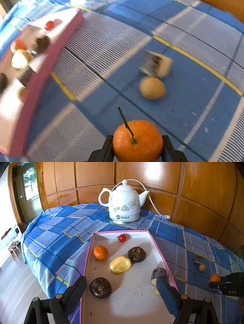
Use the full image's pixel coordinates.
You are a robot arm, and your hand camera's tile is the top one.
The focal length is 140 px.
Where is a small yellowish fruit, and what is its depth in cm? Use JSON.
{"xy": [152, 88], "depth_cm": 15.1}
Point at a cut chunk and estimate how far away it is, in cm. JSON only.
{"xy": [157, 64], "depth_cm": 15.1}
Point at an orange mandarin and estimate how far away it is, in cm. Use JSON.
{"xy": [138, 145], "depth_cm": 9.9}
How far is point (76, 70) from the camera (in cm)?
19.0
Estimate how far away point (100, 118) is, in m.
0.159
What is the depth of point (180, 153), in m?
0.093
